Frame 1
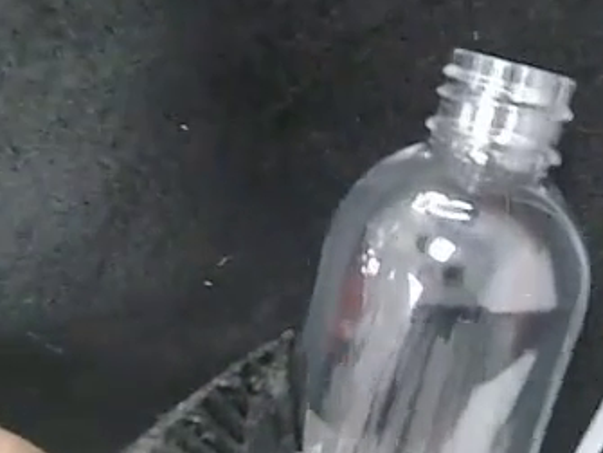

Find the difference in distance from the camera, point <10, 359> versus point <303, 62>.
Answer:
Roughly 2.9 cm
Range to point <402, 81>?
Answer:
Roughly 14.4 cm
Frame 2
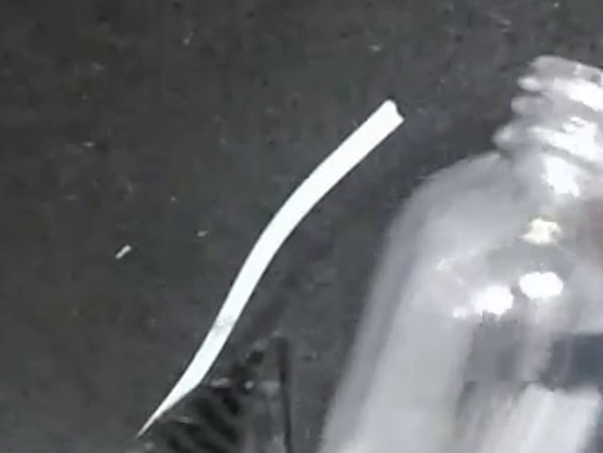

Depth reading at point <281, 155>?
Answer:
Roughly 13.8 cm
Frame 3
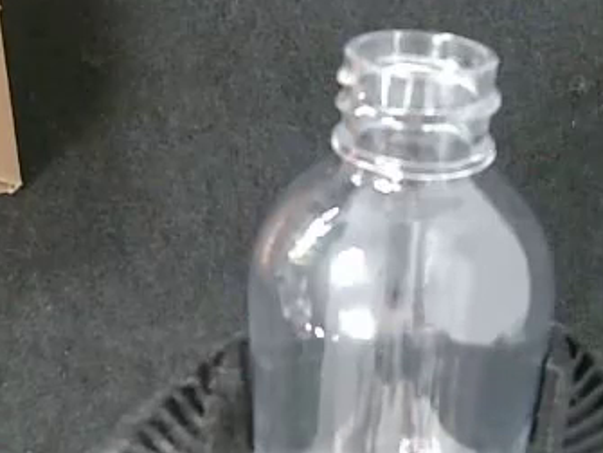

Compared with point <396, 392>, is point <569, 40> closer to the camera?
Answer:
No
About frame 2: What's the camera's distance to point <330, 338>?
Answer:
Roughly 15.1 cm
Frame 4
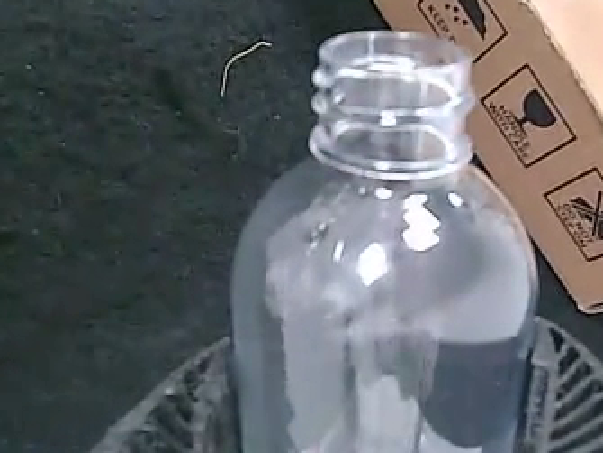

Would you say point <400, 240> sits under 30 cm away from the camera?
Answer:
Yes
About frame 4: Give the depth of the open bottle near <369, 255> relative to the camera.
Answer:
Roughly 12.7 cm
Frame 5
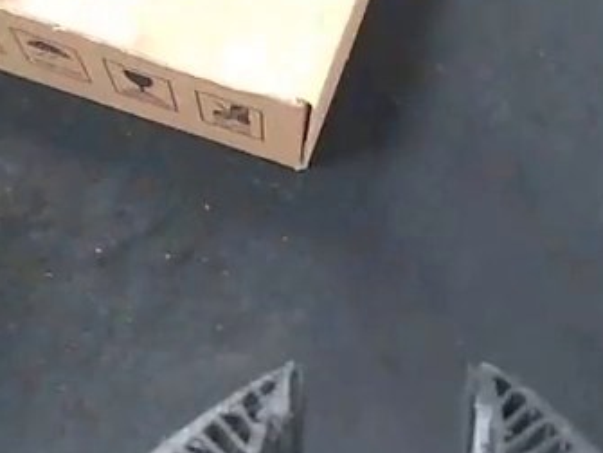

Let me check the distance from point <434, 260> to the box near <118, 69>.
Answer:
Roughly 12.4 cm
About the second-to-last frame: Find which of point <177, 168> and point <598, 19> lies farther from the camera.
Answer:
Point <598, 19>
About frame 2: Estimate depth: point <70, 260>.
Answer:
Roughly 15.1 cm
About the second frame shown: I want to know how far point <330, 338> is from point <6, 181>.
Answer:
Roughly 6.2 cm
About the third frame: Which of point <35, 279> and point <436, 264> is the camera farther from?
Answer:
Point <35, 279>
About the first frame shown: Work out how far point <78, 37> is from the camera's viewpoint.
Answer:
Roughly 15.8 cm
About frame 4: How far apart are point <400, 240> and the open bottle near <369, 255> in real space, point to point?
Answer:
Roughly 0.5 cm
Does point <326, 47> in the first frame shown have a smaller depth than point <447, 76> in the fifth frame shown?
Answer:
Yes
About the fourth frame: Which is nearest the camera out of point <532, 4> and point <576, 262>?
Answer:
Point <532, 4>
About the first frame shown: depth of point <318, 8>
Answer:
Roughly 14.5 cm
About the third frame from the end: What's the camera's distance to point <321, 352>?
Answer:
Roughly 11.5 cm
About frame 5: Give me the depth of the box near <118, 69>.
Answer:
Roughly 27.8 cm
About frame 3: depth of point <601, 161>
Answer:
Roughly 21.1 cm
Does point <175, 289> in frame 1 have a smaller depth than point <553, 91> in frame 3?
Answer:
Yes
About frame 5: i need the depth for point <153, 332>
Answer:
Roughly 27.8 cm
